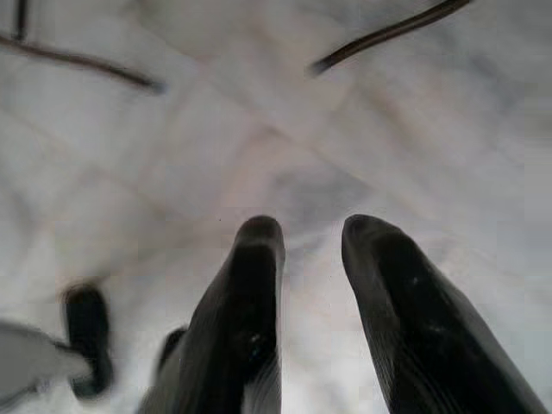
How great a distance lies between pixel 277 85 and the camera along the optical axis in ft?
2.466

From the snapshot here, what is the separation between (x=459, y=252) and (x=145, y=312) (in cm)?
59.5

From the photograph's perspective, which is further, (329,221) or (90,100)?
(90,100)

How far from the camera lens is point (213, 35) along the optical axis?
0.782 m

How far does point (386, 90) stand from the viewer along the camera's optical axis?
2.470ft

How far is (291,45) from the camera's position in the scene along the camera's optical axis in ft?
2.539

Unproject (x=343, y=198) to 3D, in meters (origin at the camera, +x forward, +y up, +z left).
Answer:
(0.662, 0.009, -0.127)

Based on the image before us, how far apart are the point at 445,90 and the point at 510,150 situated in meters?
0.191

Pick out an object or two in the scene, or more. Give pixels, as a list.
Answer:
- pale marble floor (258,129)

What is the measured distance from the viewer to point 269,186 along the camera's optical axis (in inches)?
26.34

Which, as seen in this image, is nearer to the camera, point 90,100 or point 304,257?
point 304,257

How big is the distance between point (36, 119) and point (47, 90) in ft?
0.232

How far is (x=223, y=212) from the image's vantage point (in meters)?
0.662

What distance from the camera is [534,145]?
0.760 meters

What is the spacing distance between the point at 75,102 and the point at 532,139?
3.293 feet

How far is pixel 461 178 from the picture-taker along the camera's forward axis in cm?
72.9

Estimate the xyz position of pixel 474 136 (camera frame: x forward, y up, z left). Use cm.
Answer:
(75.7, 14.5, -43.1)

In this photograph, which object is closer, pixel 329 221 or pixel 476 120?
pixel 329 221
